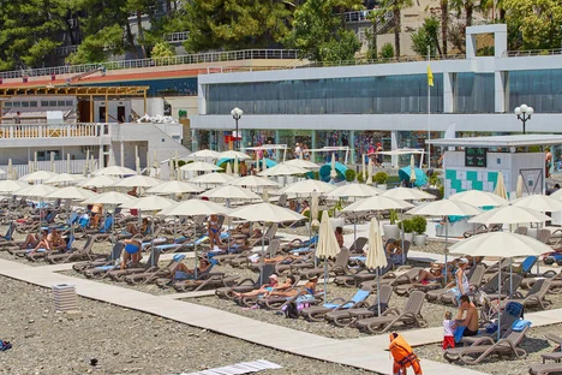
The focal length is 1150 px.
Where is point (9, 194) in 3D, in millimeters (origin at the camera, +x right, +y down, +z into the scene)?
(-9089, 221, 38562)

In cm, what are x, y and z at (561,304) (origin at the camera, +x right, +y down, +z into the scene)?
(547, 228, 2250)

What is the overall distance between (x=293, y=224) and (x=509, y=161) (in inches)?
283

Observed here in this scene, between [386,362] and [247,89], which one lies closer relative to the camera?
[386,362]

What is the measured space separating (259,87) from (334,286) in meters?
41.3

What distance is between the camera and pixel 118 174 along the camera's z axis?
40600mm

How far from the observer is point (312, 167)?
4332 cm

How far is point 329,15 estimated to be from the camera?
79.2 metres

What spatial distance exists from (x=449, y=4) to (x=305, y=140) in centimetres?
1455

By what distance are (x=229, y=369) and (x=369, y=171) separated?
23333 millimetres

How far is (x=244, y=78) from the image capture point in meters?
66.5

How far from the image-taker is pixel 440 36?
7109 centimetres

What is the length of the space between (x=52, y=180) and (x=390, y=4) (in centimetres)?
3988

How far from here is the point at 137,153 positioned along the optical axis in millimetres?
60738

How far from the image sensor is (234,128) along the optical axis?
66.3m

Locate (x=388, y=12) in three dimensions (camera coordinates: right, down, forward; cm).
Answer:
(704, -1144, 7567)

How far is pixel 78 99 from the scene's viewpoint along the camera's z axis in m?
68.2

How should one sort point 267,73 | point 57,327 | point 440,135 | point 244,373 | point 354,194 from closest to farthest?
point 244,373, point 57,327, point 354,194, point 440,135, point 267,73

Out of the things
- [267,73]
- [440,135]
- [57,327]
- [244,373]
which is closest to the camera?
[244,373]

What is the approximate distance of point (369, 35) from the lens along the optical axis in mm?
76222

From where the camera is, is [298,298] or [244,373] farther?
[298,298]

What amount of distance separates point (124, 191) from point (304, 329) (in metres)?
27.1

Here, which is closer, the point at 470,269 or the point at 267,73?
the point at 470,269
